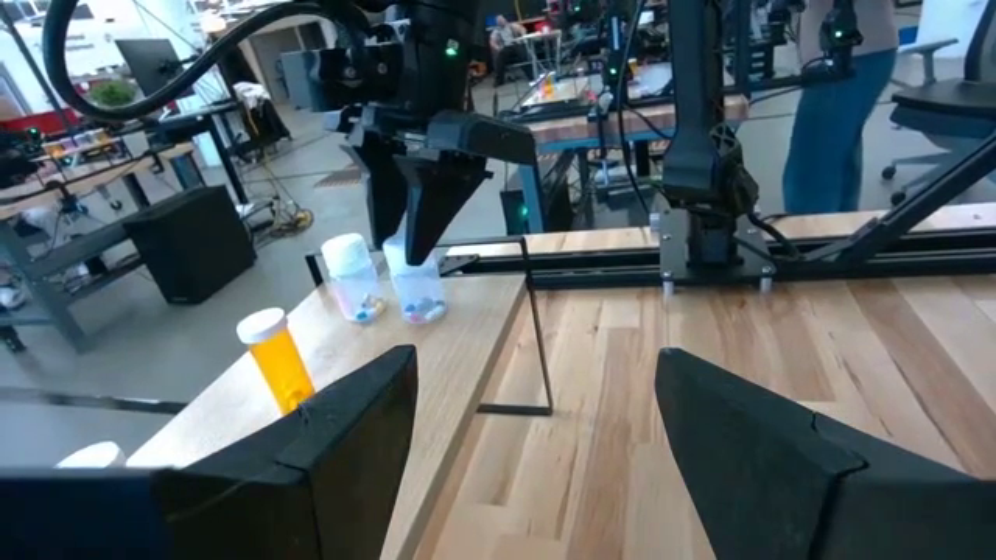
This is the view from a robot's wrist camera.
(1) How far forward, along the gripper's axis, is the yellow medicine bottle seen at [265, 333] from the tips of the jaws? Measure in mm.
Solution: 153 millimeters
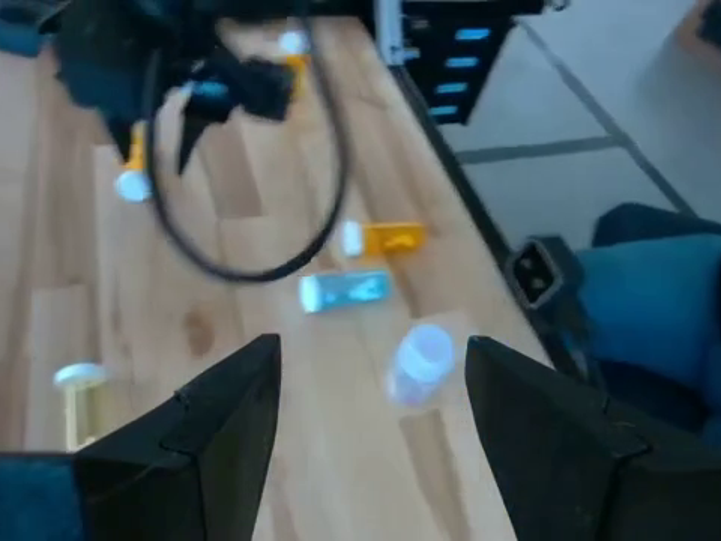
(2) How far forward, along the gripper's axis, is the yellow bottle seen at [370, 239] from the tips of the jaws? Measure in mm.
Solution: 286 millimeters
